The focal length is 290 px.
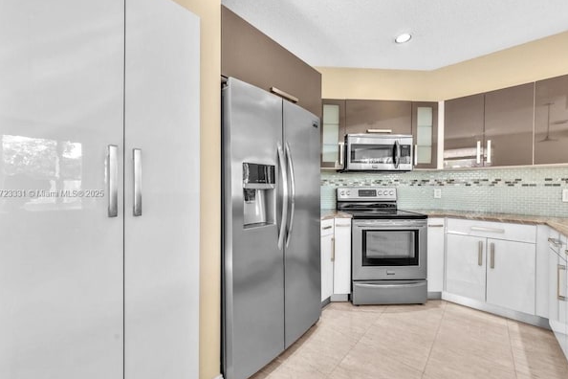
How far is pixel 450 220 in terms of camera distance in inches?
110

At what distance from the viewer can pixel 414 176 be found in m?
3.47

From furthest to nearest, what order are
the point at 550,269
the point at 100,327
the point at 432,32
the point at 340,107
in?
the point at 340,107, the point at 432,32, the point at 550,269, the point at 100,327

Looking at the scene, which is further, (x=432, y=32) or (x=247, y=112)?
(x=432, y=32)

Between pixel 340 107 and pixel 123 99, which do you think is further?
pixel 340 107

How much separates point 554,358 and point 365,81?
118 inches

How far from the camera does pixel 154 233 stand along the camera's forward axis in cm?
120

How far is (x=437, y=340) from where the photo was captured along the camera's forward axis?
83.2 inches

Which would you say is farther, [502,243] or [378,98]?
[378,98]

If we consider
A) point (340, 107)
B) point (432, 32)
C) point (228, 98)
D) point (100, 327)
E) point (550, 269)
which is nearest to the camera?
point (100, 327)

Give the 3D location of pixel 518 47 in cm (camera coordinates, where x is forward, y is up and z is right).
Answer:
(285, 142, 235)

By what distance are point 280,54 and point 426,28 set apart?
144 centimetres

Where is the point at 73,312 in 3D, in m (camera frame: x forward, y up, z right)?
(0.96, -0.41, -0.70)

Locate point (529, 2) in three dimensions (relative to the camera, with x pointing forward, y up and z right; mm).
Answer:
(2181, 1426, 1873)

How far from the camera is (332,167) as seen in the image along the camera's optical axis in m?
3.20

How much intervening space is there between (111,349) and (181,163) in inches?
30.3

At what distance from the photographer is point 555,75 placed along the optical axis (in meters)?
2.64

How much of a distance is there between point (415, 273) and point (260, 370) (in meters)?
1.79

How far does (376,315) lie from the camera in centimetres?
257

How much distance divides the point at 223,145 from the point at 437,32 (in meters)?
2.34

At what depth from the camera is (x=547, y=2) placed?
7.14 feet

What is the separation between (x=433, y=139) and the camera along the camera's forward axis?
318 centimetres

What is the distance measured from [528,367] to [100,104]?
2.73 m
